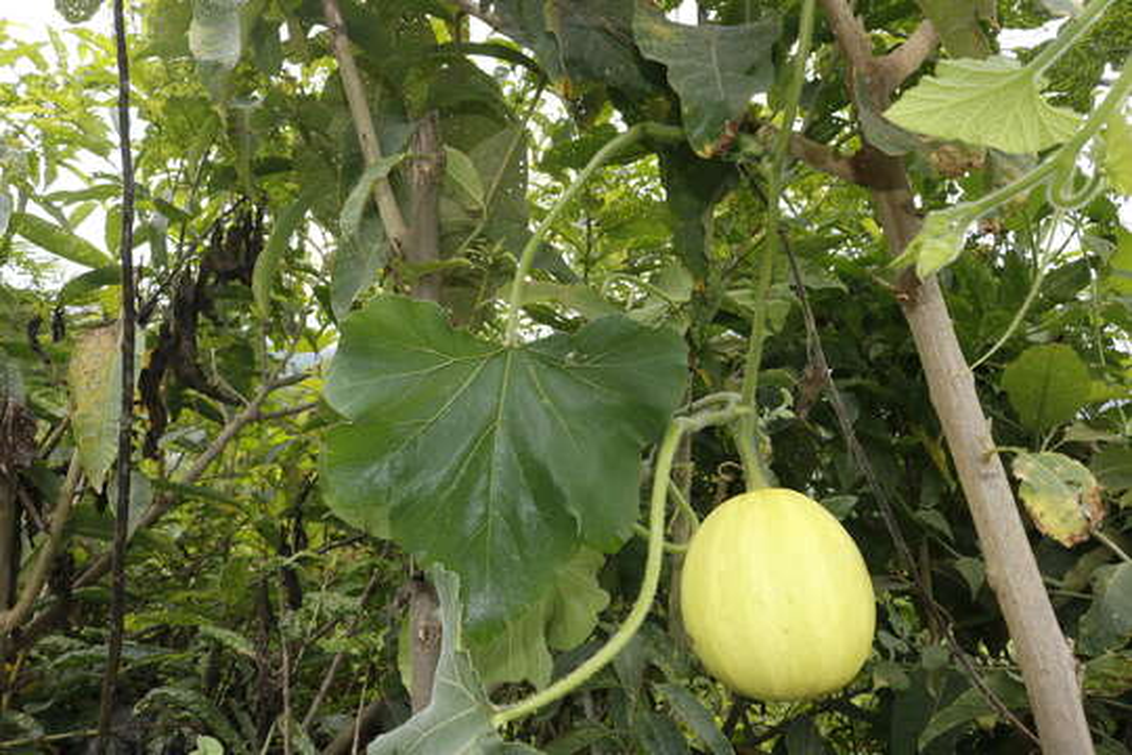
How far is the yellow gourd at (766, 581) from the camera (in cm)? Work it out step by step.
Edge pixels: (778, 488), (778, 701)
True size ≈ 13.7 cm
Size in the image = 701 - 488 = 213 px
Focal length ≈ 970 px
Depth = focal length × true size / size in the image = 970 × 13.7 / 213 = 62.4 cm
